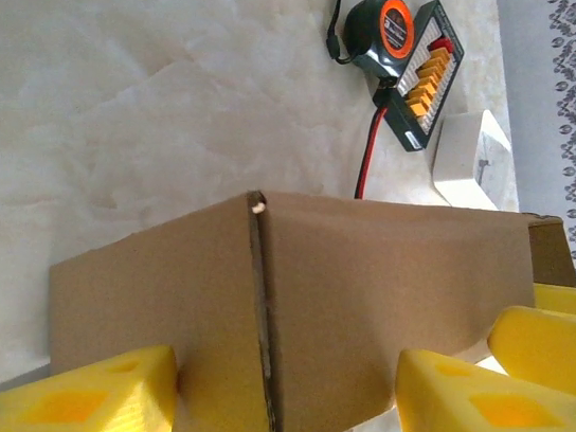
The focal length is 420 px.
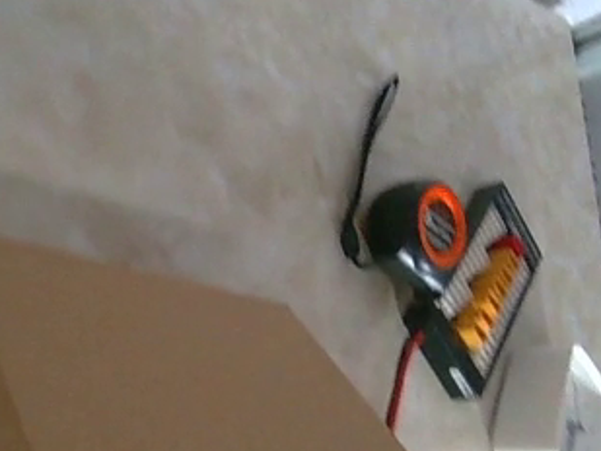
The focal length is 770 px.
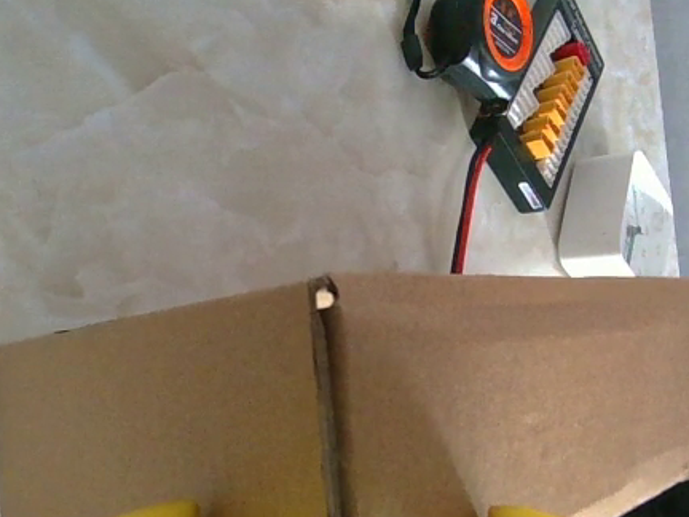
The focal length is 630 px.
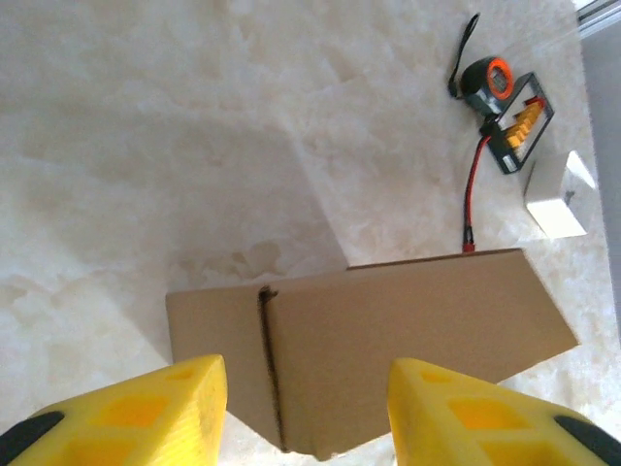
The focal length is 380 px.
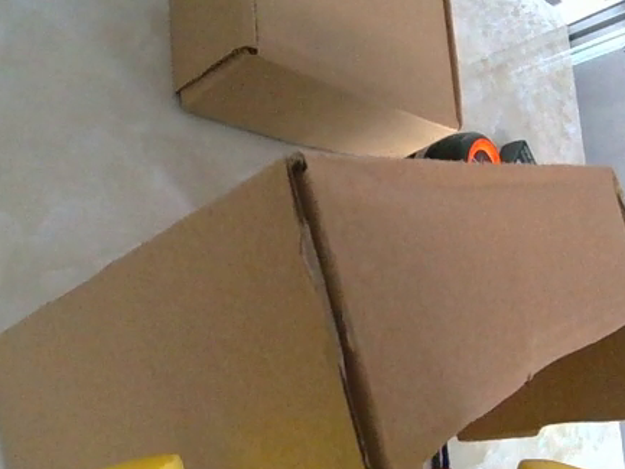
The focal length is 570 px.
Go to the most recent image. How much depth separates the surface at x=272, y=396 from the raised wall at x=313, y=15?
Around 6.0 in deeper.
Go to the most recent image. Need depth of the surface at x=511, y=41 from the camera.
The depth is 20.5 in.
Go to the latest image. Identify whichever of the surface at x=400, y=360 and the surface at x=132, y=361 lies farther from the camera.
The surface at x=132, y=361 is more distant.
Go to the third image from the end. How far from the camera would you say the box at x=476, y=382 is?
3.7 in, roughly.
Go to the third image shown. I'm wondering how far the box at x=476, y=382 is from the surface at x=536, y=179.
It's about 11.9 in.
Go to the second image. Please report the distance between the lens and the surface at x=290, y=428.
The camera is 9.1 in from the surface at x=290, y=428.
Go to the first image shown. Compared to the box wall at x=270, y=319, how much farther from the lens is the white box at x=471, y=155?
The white box at x=471, y=155 is farther by 12.5 in.
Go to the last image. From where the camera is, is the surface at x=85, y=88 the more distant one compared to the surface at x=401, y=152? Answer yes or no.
no
